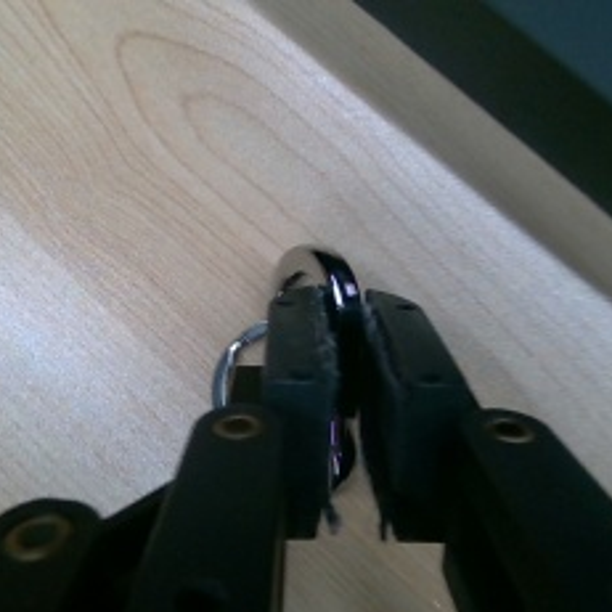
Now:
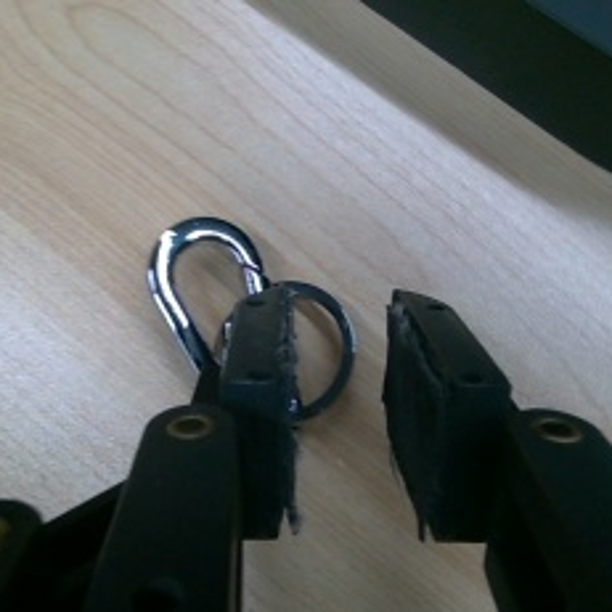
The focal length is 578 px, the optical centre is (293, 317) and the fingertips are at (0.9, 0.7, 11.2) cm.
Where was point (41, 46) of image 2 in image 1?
[152, 136]
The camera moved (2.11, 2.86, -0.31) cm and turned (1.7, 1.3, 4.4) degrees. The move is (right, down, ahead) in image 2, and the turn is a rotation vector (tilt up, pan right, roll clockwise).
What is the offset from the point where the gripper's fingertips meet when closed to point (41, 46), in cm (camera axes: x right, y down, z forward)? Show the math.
Same point in image 1: (152, 136)
Lens distortion: small
Without the rotation = (152, 136) rotated by (-1.7, -1.3, -4.4) degrees = (126, 165)
Disparity in y = 165 − 46 = 119 px
Pixels from centre = 165 − 317 = -152 px
Depth = (focal length × move down − pixels from centre × move ahead) ÷ disparity = (578 × 2.86 − (-152) × (-0.31)) ÷ 119 = (1653.08 − 47.12) ÷ 119 = 1605.96 ÷ 119 = 13.5 cm
Right of the camera = (x − centre x) × depth ÷ focal length = (41 − 293) × 13.5 ÷ 578 = -5.9 cm
Down from the camera = (y − centre y) × depth ÷ focal length = (46 − 317) × 13.5 ÷ 578 = -6.3 cm
From the fingertips = (right, down, depth) − fingertips = (-5.9, -6.3, 13.5) − (0.9, 0.7, 11.2) = (-6.8, -7.0, 2.3) cm
Between the fingers? no
